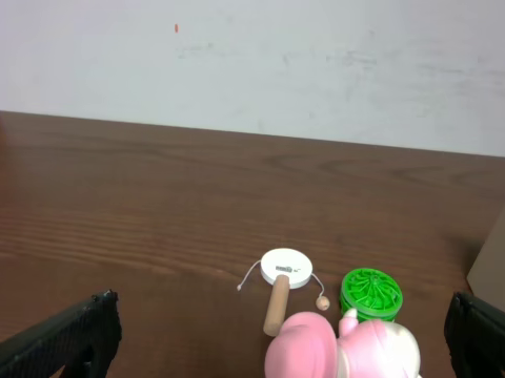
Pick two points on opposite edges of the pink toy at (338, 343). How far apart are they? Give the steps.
Actual size: about 9.9 cm
Edge pixels: (271, 343), (416, 343)
Size in the image = 416 - 271 = 145 px
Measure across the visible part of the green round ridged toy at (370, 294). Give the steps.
Actual size: about 5.2 cm
Edge pixels: (341, 294), (401, 294)
Size in the image = 401 - 341 = 60 px
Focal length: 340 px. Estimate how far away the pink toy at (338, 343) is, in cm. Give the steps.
Depth = focal length * actual size / size in the image = 340 * 9.9 / 145 = 23.2 cm
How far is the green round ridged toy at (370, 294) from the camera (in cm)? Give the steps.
Depth = focal length * actual size / size in the image = 340 * 5.2 / 60 = 29.5 cm
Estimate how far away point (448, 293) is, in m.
0.326
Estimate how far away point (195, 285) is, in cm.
31.4
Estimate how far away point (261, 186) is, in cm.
46.8
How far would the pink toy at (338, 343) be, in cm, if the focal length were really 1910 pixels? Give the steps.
Depth = focal length * actual size / size in the image = 1910 * 9.9 / 145 = 130.4 cm
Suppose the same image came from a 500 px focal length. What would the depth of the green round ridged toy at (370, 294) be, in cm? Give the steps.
Depth = focal length * actual size / size in the image = 500 * 5.2 / 60 = 43.3 cm
